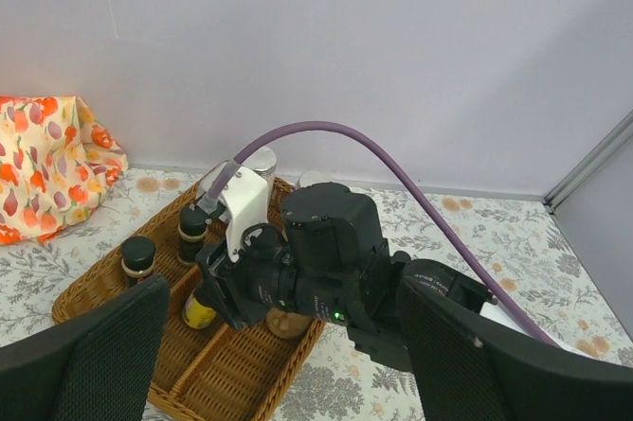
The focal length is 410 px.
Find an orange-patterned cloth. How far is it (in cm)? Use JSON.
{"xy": [29, 153], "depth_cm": 56.9}
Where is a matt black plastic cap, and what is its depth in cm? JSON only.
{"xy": [138, 248], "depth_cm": 50.4}
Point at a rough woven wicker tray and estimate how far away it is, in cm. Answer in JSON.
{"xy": [225, 373], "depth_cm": 53.4}
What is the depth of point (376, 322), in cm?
30.3
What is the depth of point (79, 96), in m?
0.643
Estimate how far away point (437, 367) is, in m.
0.111
